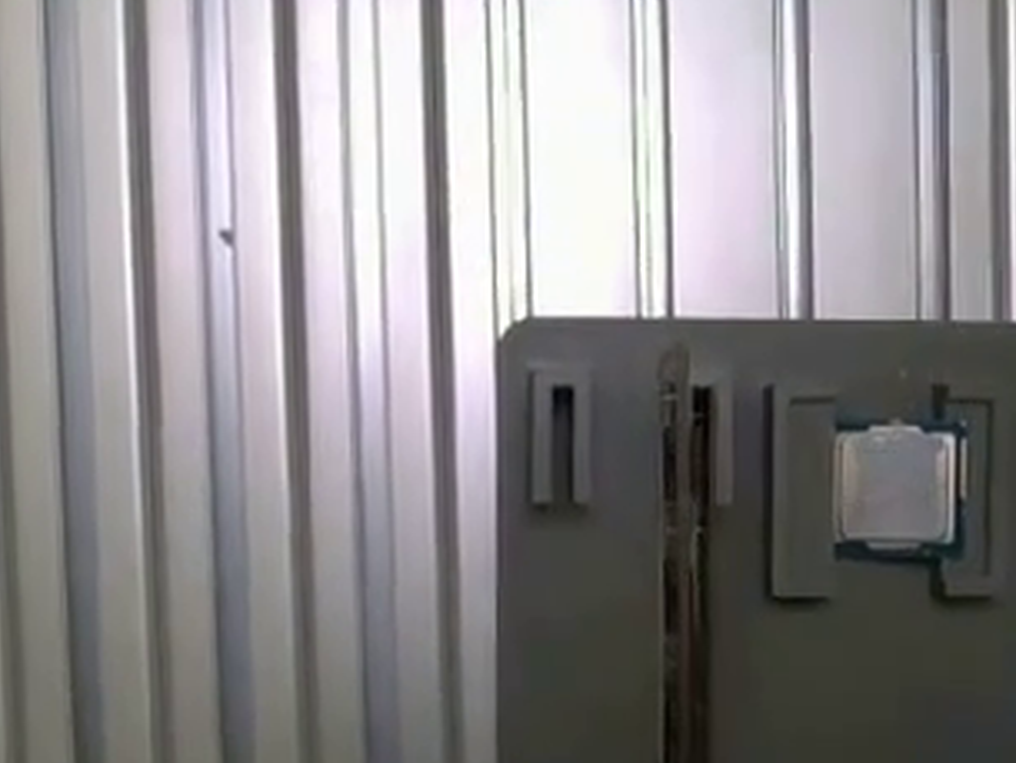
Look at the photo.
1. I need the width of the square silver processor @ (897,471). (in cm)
3.2
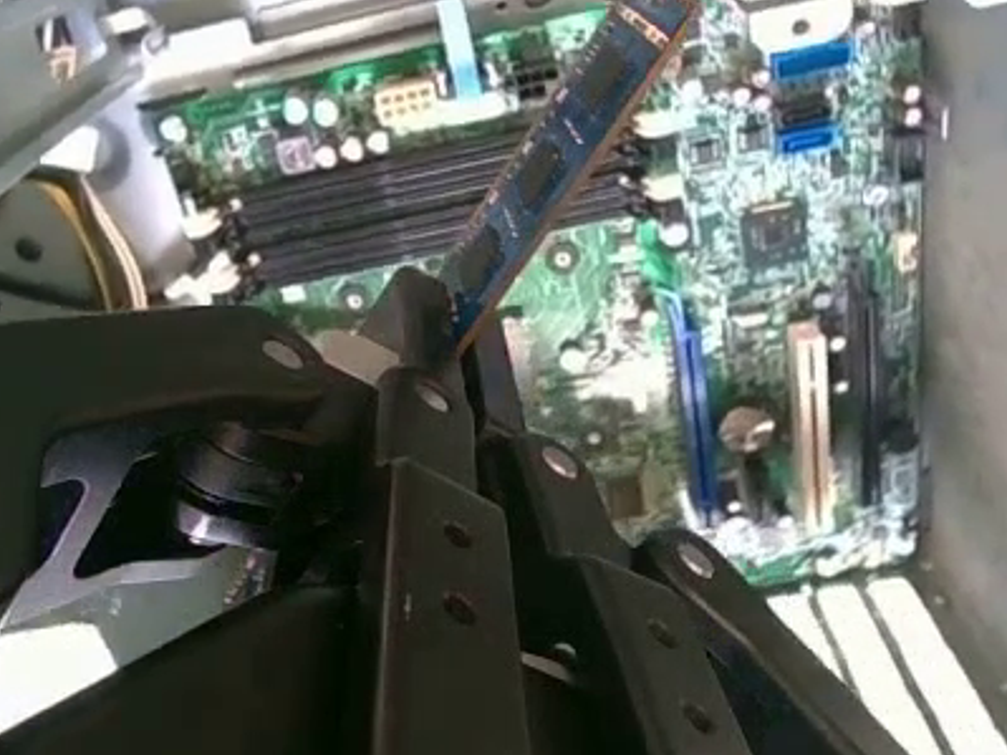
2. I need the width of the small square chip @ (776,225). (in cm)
2.1
